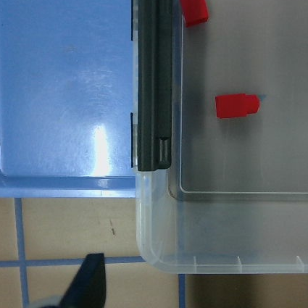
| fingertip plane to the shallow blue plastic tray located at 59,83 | 13.0 inches |
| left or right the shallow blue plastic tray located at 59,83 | left |
